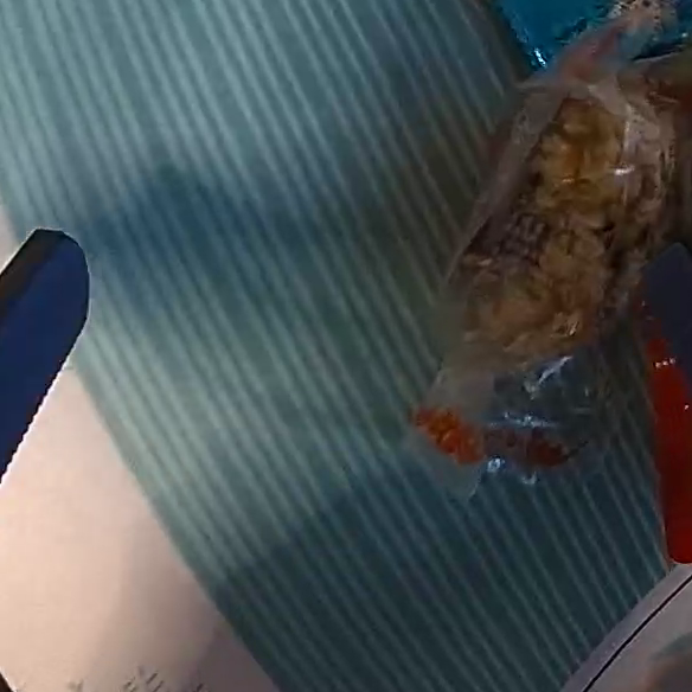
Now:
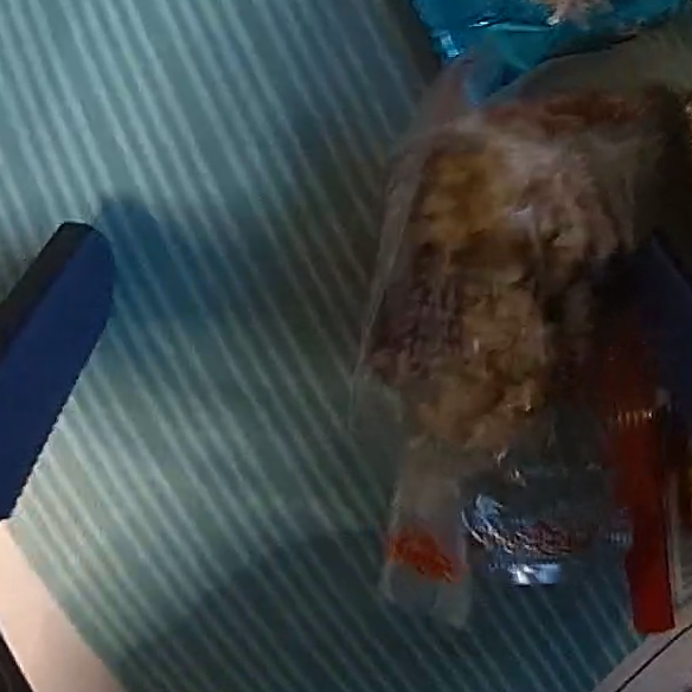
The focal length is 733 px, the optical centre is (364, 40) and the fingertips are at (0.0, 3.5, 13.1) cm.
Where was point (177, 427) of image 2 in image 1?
[288, 359]
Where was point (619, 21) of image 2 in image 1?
[684, 32]
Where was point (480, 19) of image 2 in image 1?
[566, 35]
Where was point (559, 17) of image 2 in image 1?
[634, 30]
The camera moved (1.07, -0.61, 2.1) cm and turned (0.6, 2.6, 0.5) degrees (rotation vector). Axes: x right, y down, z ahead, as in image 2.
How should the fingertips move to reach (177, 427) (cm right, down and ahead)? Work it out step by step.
Match in image 1: (288, 359)
Lens distortion: too large to triangulate
Depth by eye ≈ 11.3 cm
Right of the camera ≈ -3.3 cm
Down from the camera ≈ 6.8 cm
Offset = (right, down, depth) − fingertips = (-3.3, 6.8, 11.3) − (0.0, 3.5, 13.1) = (-3.3, 3.3, -1.8) cm
Would closing now pinch that exact spot? no
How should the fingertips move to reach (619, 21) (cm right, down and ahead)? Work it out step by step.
Match in image 1: (684, 32)
Lens distortion: too large to triangulate
Depth by eye ≈ 12.6 cm
Right of the camera ≈ 4.6 cm
Down from the camera ≈ -0.3 cm
Offset = (right, down, depth) − fingertips = (4.6, -0.3, 12.6) − (0.0, 3.5, 13.1) = (4.6, -3.8, -0.5) cm
Would closing now pinch that exact spot? no
